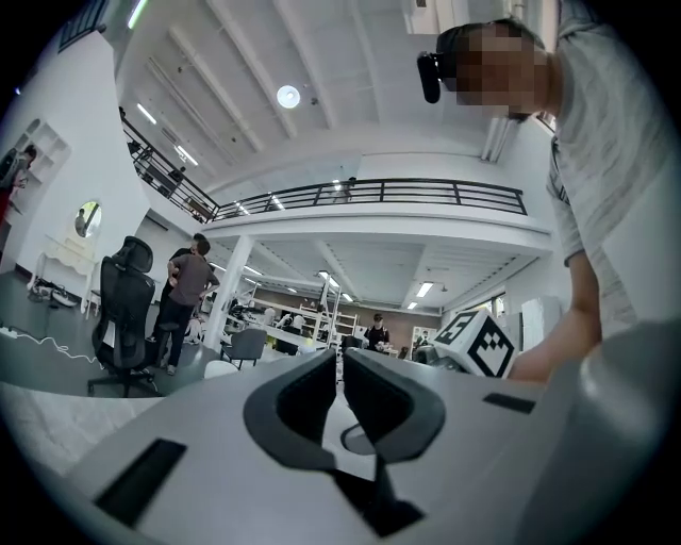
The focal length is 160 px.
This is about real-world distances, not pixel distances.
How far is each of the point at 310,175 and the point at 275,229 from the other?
3976 millimetres

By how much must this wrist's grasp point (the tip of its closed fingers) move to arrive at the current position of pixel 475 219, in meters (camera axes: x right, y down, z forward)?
(1.819, -0.744, 1.617)

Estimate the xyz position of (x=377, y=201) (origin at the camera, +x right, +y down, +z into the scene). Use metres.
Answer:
(0.655, -1.195, 2.594)

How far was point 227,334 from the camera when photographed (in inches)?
106.29

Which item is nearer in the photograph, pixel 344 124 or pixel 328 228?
pixel 328 228

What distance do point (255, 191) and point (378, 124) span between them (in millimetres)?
5885

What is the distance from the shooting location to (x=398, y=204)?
6.983 ft

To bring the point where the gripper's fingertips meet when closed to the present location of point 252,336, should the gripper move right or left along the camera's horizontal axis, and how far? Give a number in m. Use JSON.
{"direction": "left", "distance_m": 1.002}

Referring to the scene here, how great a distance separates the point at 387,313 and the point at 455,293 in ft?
9.651

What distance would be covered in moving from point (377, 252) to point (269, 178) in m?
5.667

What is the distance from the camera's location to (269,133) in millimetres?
4236

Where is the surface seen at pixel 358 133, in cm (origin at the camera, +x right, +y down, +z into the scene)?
(51.3, -372.4, 354.8)

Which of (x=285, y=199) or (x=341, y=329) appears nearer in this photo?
(x=285, y=199)

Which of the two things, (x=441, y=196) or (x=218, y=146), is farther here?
(x=218, y=146)

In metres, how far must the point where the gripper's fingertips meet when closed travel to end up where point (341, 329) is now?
7.118

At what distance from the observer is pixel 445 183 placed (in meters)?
2.305

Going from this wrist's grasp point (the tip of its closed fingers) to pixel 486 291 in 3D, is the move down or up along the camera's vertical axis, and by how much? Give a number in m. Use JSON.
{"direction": "down", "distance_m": 0.429}

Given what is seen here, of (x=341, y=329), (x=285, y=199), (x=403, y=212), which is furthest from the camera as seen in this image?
(x=341, y=329)

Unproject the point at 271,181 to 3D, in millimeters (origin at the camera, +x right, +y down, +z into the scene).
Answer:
(-2840, -3801, 6002)

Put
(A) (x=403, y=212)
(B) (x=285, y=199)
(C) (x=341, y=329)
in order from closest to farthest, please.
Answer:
(A) (x=403, y=212) → (B) (x=285, y=199) → (C) (x=341, y=329)

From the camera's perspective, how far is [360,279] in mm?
4901

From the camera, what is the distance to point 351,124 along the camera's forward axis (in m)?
3.728

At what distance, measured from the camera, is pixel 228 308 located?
2.662m

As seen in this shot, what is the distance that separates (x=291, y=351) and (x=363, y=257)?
2.478 metres

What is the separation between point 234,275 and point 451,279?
15.971ft

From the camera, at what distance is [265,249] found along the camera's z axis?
13.296 ft

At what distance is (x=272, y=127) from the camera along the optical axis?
4.011 meters
